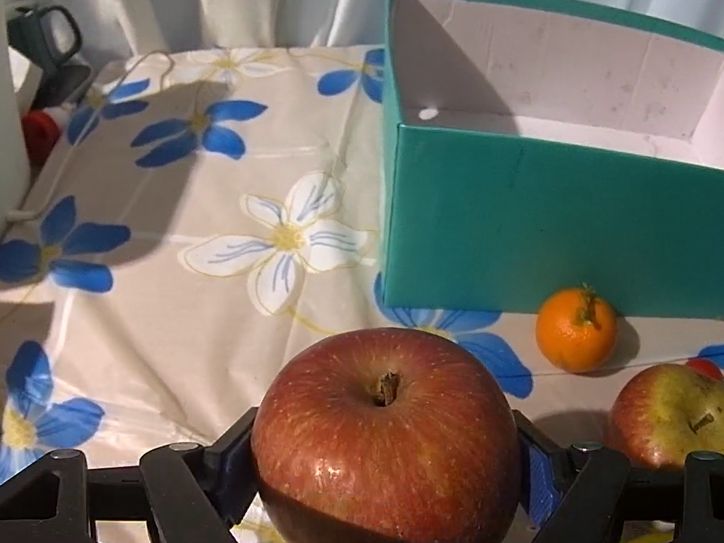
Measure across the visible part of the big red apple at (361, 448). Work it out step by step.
Real span: about 5.6 cm
Opposite edges: (253, 448), (520, 448)
Span in the image = 520 - 253 = 267 px
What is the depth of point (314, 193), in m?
0.323
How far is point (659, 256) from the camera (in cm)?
24.7
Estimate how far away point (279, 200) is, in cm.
32.9
